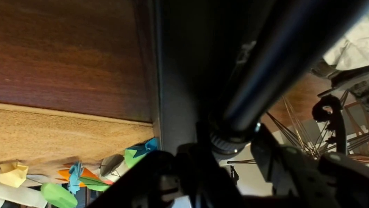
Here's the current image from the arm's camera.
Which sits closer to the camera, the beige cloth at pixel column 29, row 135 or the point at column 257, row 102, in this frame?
The point at column 257, row 102

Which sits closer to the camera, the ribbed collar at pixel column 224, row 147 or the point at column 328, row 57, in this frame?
The ribbed collar at pixel column 224, row 147

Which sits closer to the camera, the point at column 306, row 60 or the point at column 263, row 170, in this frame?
The point at column 306, row 60

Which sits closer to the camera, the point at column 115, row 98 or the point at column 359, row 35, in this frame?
The point at column 359, row 35

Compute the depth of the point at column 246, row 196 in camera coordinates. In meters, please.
Approx. 0.096 m

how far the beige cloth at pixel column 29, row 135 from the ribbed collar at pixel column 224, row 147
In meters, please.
Approx. 0.301 m

